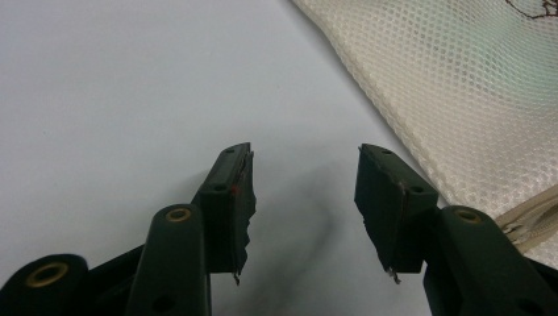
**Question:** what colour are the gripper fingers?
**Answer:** black

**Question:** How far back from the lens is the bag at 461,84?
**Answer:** About 0.158 m from the camera.

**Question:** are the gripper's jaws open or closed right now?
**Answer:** the jaws are open with a gap between them.

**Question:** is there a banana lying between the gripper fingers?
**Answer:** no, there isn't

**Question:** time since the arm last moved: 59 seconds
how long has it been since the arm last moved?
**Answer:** 59 seconds

